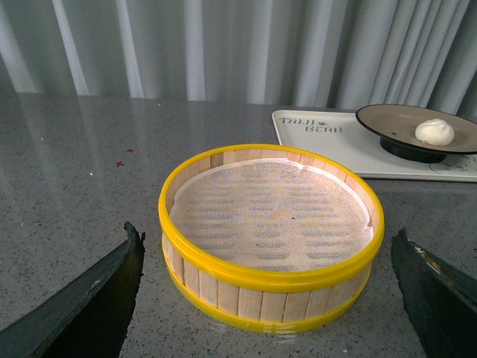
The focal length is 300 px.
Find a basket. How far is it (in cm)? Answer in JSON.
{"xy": [269, 300], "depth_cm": 21.7}
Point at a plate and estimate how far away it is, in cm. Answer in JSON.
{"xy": [395, 122], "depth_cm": 58.3}
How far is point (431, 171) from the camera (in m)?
0.495
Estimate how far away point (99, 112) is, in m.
0.653
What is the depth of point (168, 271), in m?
0.291
